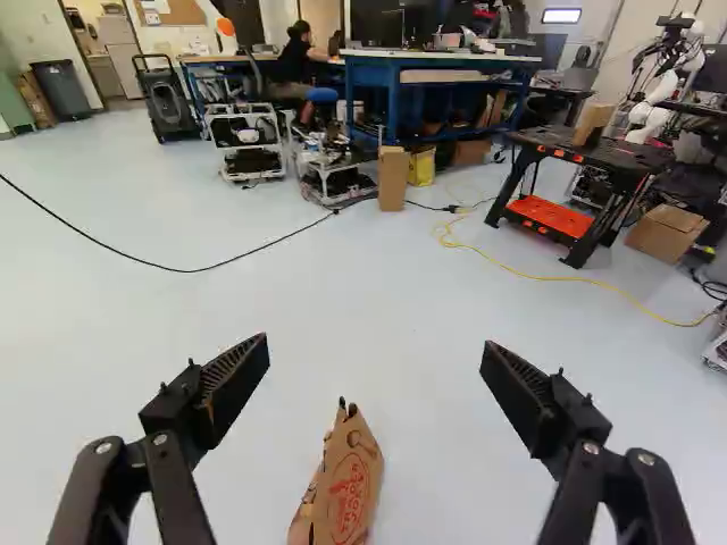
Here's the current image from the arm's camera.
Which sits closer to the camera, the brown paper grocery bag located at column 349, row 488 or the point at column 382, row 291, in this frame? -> The brown paper grocery bag located at column 349, row 488.
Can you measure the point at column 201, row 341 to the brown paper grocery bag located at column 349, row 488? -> 94 cm.
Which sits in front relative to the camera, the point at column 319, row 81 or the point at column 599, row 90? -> The point at column 319, row 81.
